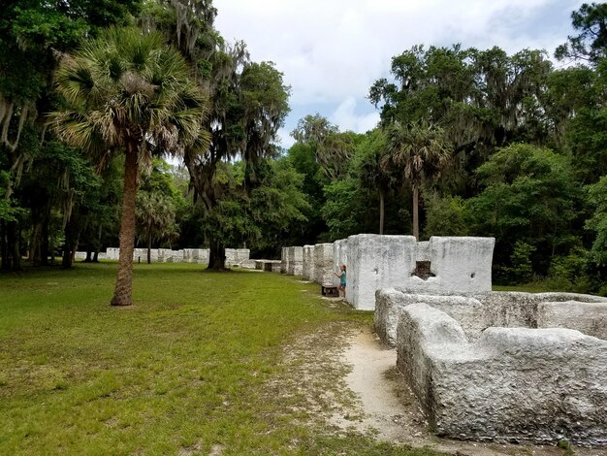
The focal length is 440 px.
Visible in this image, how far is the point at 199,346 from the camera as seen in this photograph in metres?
7.10

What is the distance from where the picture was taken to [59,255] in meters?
53.9

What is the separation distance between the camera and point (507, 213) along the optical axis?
76.7ft

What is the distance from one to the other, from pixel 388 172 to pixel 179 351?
22.0 m

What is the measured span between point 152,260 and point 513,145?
3526 centimetres

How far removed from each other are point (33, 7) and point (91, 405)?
39.3 feet

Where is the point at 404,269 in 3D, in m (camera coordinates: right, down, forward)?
(2.77, 1.13, 12.06)

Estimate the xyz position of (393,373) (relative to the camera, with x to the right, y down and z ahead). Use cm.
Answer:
(118, 191, 582)

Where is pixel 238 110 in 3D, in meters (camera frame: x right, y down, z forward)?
(-3.79, -6.82, 25.53)

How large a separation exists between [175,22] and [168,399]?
866 inches

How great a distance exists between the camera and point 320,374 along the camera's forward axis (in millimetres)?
5816

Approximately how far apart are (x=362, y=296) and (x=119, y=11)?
1147cm

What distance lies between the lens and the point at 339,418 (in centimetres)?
429

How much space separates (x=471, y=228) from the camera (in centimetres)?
2505

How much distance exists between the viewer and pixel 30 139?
1497 centimetres

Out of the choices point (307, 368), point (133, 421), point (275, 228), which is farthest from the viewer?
point (275, 228)

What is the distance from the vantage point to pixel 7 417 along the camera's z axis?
4.18 metres

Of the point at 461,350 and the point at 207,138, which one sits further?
the point at 207,138

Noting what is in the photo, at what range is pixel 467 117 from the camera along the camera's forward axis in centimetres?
2828

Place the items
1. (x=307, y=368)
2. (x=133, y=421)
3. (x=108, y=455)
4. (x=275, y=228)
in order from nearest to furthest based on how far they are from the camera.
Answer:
1. (x=108, y=455)
2. (x=133, y=421)
3. (x=307, y=368)
4. (x=275, y=228)

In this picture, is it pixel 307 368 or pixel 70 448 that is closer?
pixel 70 448

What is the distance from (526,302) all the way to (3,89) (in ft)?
46.4

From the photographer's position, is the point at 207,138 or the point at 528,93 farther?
the point at 528,93
